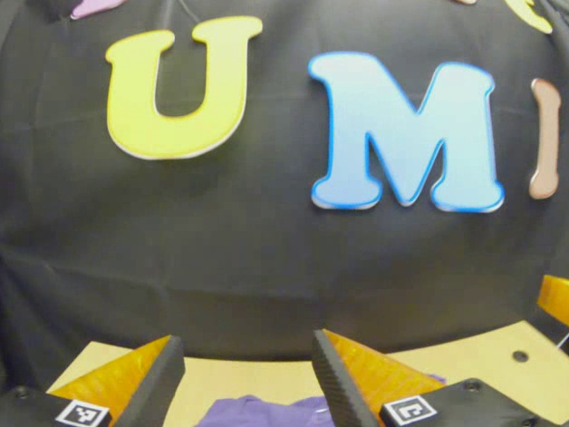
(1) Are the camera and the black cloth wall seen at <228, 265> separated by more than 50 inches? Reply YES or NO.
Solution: NO
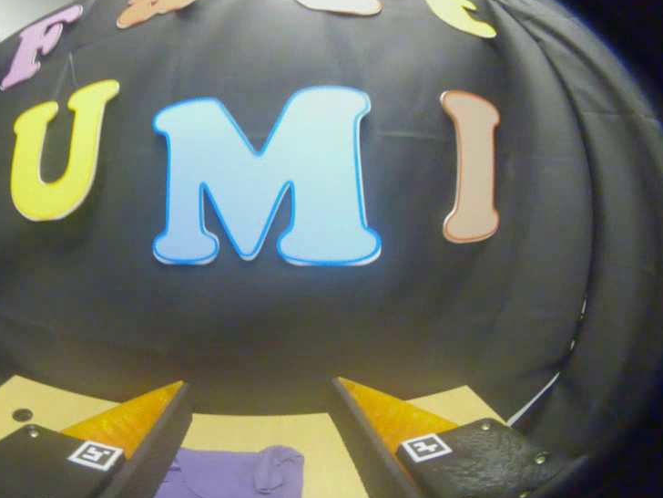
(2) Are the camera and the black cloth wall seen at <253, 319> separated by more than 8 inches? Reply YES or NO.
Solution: YES
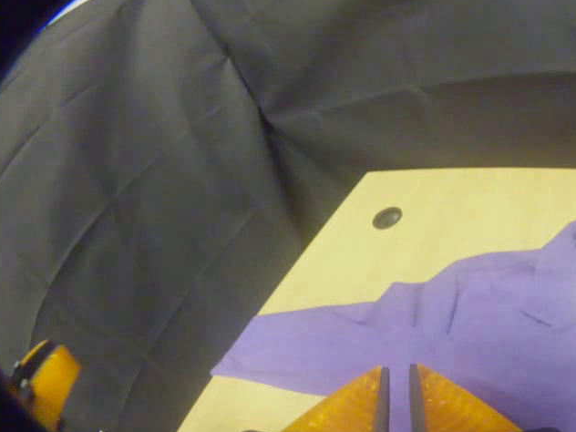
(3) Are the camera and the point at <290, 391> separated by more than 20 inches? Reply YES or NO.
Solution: NO
